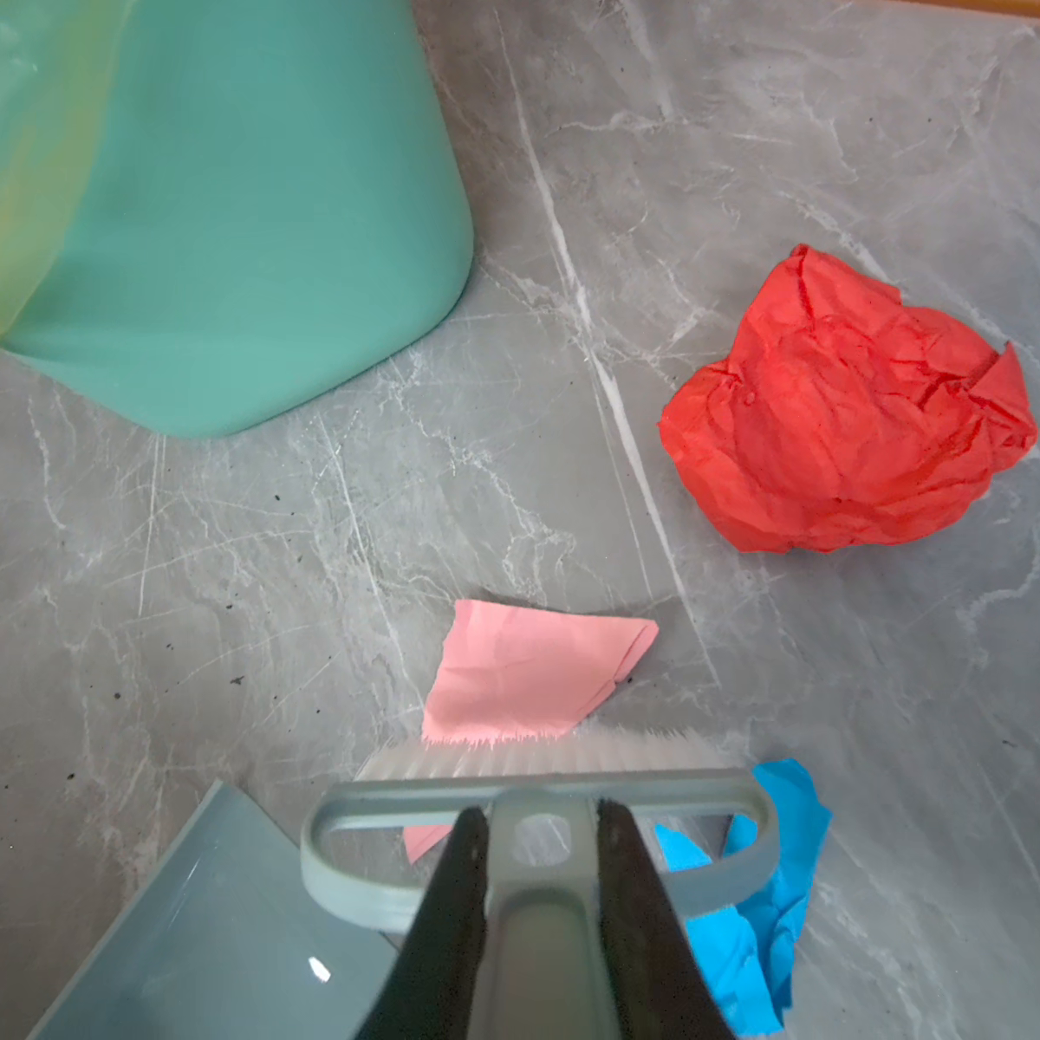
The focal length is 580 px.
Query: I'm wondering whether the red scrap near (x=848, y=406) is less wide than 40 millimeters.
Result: No.
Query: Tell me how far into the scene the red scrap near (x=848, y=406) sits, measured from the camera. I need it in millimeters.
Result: ~203 millimeters.
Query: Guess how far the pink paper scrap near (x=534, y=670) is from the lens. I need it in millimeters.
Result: ~210 millimeters.
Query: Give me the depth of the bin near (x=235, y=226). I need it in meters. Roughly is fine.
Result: ~0.18 meters.
